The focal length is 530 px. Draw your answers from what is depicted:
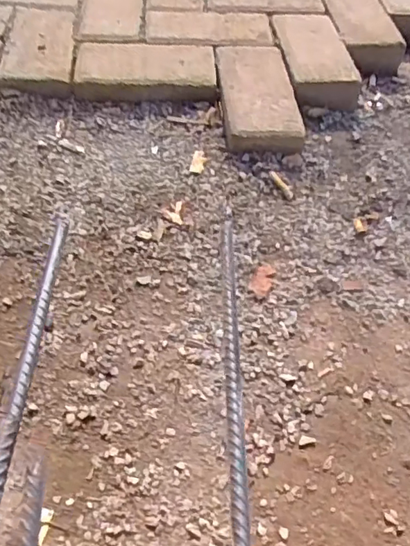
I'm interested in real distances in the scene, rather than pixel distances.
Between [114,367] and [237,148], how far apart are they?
354 millimetres

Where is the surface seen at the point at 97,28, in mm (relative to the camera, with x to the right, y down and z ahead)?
(-169, -386, 828)

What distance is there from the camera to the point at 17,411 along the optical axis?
12.04 inches

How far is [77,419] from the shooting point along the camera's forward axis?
20.15 inches

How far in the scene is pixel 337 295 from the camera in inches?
24.04

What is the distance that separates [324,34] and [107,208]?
49.1cm

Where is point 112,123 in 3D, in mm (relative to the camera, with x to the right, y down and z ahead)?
(-133, -215, 756)

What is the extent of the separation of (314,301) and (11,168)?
43.3cm

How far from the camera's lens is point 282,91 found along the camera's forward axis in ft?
2.537

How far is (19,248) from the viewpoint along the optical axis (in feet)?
2.053

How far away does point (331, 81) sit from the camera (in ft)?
2.660

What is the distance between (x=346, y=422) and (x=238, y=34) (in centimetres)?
63.0

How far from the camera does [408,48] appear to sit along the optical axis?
965mm

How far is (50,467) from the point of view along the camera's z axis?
19.09 inches

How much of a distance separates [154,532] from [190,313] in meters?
0.225

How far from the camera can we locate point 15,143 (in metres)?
0.728

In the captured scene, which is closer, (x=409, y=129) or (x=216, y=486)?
(x=216, y=486)

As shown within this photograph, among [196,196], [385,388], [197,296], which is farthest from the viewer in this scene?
[196,196]

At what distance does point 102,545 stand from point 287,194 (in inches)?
18.62

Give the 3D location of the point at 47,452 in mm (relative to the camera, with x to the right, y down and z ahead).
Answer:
(-147, 168, 495)

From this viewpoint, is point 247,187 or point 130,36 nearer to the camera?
point 247,187

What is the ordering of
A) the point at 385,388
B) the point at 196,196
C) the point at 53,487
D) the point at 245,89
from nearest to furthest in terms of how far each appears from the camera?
the point at 53,487, the point at 385,388, the point at 196,196, the point at 245,89
